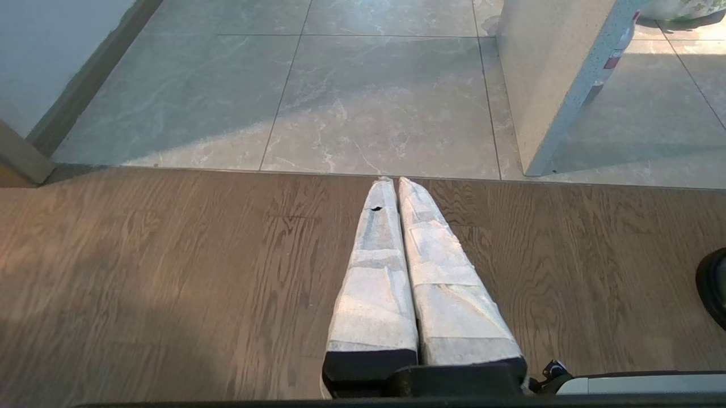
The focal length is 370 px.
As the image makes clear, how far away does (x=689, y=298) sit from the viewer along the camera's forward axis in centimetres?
73.8

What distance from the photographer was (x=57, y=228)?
2.884ft

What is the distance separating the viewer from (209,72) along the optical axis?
1.196 metres

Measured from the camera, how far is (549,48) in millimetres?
793

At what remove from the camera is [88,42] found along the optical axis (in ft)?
3.710

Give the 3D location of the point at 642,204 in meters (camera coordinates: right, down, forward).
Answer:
(0.660, -0.016, 0.861)

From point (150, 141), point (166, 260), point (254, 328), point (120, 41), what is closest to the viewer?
point (254, 328)

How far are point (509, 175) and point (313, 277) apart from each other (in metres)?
0.541

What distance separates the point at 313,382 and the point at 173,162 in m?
0.681

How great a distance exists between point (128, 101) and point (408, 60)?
2.883 feet

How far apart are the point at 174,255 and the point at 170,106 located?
523 mm

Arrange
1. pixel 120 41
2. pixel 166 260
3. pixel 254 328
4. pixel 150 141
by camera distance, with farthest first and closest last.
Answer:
pixel 120 41, pixel 150 141, pixel 166 260, pixel 254 328

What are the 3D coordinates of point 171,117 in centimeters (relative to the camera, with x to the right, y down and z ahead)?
(-55.5, -27.5, 108.0)

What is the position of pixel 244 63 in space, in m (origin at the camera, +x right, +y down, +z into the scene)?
(-0.385, -0.490, 1.217)

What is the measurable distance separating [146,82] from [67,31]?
22.1 cm

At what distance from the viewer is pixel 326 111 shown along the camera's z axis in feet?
3.526

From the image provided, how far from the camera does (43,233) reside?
2.861ft

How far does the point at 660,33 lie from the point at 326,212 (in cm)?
128.8

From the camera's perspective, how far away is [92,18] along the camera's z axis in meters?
1.147

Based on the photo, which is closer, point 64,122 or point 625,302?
point 625,302

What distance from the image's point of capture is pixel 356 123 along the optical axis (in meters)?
1.041

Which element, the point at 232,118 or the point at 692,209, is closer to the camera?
the point at 692,209

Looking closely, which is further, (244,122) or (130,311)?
(244,122)
